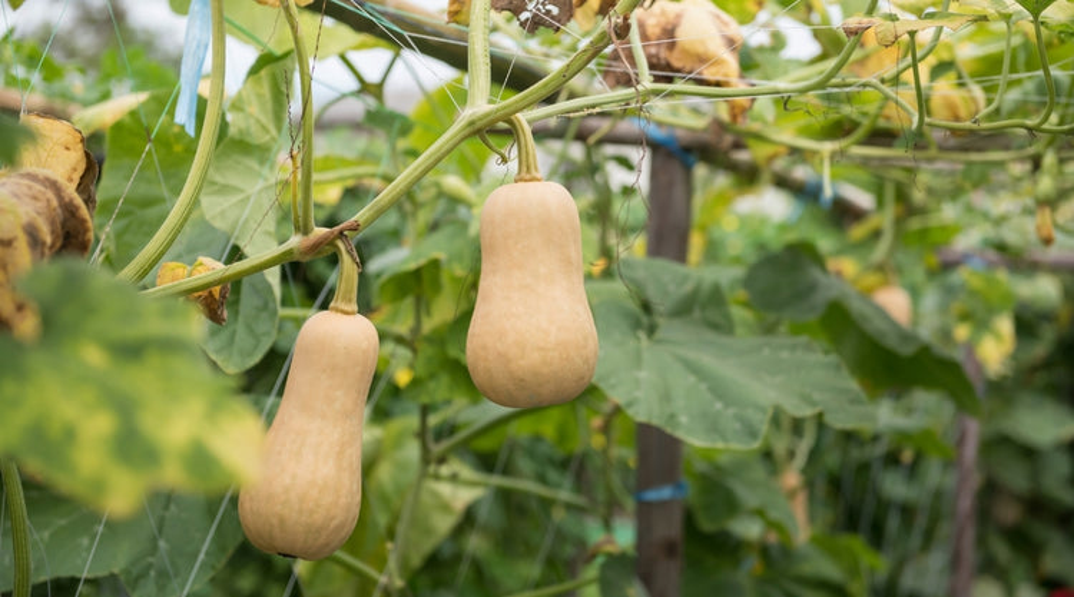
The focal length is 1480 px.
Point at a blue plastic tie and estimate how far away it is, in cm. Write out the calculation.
Pixel: (666, 141)
Endpoints: (633, 118), (695, 163)
Size in the image = √((695 - 633)² + (163 - 118)²) = 77 px
Real size ≈ 8.9 cm
Distance from the camera = focal length · real size / size in the image = 1480 · 8.9 / 77 = 171.1 cm
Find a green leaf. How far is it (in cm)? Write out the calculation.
Pixel: (708, 362)
Endpoints: (593, 311), (868, 425)
Size in the image = √((868 - 593)² + (425 - 311)²) = 298 px
Real size ≈ 29.4 cm
Distance from the camera = focal length · real size / size in the image = 1480 · 29.4 / 298 = 146.0 cm
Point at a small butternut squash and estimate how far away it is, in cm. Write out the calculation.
Pixel: (314, 443)
Endpoints: (288, 554), (345, 314)
Size in the image = √((345 - 288)² + (554 - 314)²) = 247 px
Real size ≈ 16.9 cm
Distance from the camera = focal length · real size / size in the image = 1480 · 16.9 / 247 = 101.3 cm
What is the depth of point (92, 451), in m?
0.757
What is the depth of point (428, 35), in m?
1.286
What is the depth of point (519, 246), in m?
1.059
